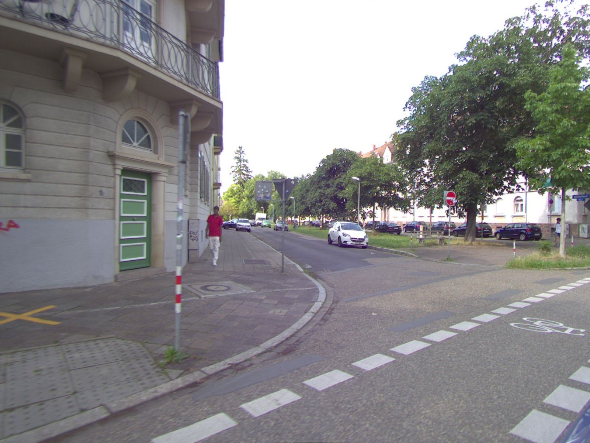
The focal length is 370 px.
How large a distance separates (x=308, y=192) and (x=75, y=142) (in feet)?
114

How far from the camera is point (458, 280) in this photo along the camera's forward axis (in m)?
9.19

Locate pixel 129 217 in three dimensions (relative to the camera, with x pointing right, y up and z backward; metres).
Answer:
(-3.93, 0.10, -8.89)

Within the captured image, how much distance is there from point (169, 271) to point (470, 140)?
713 inches

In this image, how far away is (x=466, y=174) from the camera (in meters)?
22.0

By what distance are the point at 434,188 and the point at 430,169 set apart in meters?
4.00

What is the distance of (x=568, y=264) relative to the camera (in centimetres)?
1203

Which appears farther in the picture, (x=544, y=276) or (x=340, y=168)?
(x=340, y=168)

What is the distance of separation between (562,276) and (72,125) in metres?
12.5

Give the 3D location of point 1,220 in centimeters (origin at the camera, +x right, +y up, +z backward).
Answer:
(-526, 1, -682)

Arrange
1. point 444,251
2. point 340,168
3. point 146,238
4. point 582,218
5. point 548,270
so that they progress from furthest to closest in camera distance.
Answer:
point 340,168, point 582,218, point 444,251, point 548,270, point 146,238

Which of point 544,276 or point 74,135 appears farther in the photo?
point 544,276

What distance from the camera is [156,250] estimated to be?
373 inches

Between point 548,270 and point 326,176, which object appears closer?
point 548,270

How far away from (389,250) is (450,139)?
784 centimetres

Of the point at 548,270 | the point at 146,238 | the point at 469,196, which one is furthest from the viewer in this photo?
the point at 469,196

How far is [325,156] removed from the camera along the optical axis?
135 feet

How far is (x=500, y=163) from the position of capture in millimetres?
20475

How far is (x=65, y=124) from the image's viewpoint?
291 inches

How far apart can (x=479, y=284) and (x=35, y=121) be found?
10.0m

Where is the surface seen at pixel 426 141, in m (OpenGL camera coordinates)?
(9.01, 5.27, -24.51)

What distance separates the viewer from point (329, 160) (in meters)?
38.6

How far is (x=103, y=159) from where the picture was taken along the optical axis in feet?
26.1
